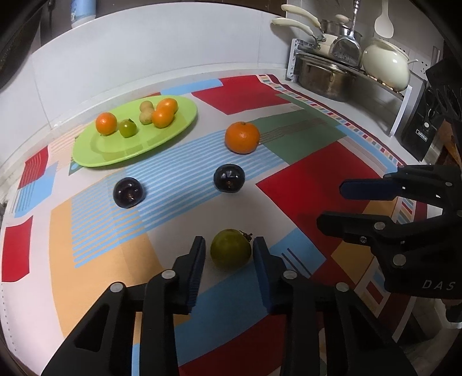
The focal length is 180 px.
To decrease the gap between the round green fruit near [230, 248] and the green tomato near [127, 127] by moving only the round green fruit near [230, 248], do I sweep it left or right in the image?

left

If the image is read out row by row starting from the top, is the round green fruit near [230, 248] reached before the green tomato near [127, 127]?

no

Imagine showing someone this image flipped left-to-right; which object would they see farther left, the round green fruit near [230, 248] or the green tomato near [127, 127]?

the round green fruit

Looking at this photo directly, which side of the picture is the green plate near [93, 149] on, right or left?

left

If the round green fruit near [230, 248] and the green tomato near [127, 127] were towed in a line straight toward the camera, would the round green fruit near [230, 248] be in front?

yes

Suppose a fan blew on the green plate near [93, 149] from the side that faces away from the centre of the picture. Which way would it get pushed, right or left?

right

